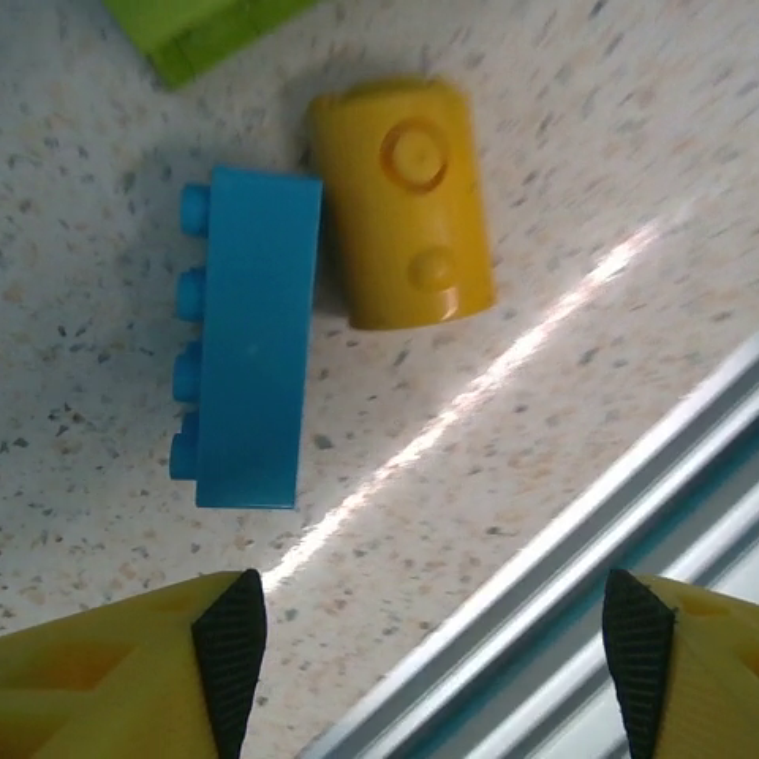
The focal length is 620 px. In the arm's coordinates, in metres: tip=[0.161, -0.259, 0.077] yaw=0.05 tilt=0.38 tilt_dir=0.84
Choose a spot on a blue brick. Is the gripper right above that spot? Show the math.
Blue brick: pixel (242, 375)
Spot straight below the gripper: (365, 462)
Gap right in the image ≈ -0.027 m
Gap up in the image ≈ 0.030 m
Image right, in the arm's axes = (cos(yaw), sin(yaw)) = (cos(0.05), sin(0.05)) = (0.999, 0.050)
Image up, in the arm's axes = (-sin(yaw), cos(yaw)) = (-0.050, 0.999)
Move = gap right × image right + gap up × image up = -0.027 × (0.999, 0.050) + 0.030 × (-0.050, 0.999) = (-0.028, 0.029) m
Target = tip + move = (0.161, -0.259) + (-0.028, 0.029) = (0.133, -0.230) m
Length of the move = √((-0.028)² + 0.029²) = 0.040 m
Lined up (within 0.02 m)? 0.040 ≥ 0.02, so no
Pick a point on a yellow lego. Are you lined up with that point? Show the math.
Yellow lego: pixel (392, 138)
Spot straight below the gripper: (365, 462)
Gap right in the image ≈ 0.003 m
Gap up in the image ≈ 0.073 m
Image right, in the arm's axes = (cos(yaw), sin(yaw)) = (cos(0.05), sin(0.05)) = (0.999, 0.050)
Image up, in the arm's axes = (-sin(yaw), cos(yaw)) = (-0.050, 0.999)
Move = gap right × image right + gap up × image up = 0.003 × (0.999, 0.050) + 0.073 × (-0.050, 0.999) = (-0.001, 0.073) m
Target = tip + move = (0.161, -0.259) + (-0.001, 0.073) = (0.160, -0.186) m
Length of the move = √((-0.001)² + 0.073²) = 0.073 m
Lined up (within 0.02 m)? 0.073 ≥ 0.02, so no
